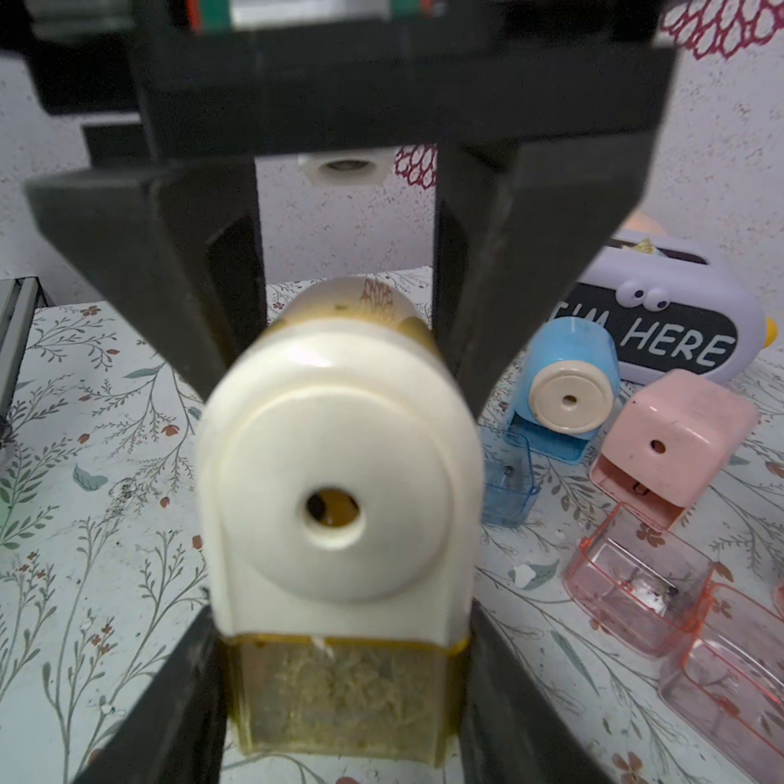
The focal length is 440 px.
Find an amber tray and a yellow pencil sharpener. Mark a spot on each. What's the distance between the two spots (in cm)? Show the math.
Amber tray: pixel (330, 705), depth ≈ 8.3 cm
Yellow pencil sharpener: pixel (334, 488), depth ≈ 6.4 cm
Offset in the image plane ≈ 4.3 cm
Depth offset = 8.3 − 6.4 = 1.9 cm
Straight-line distance = √(offset in the image plane² + depth offset²) = √(4.3² + 1.9²) = 4.7 cm
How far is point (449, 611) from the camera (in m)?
0.07
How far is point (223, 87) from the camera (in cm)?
5.6
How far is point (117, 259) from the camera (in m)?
0.07
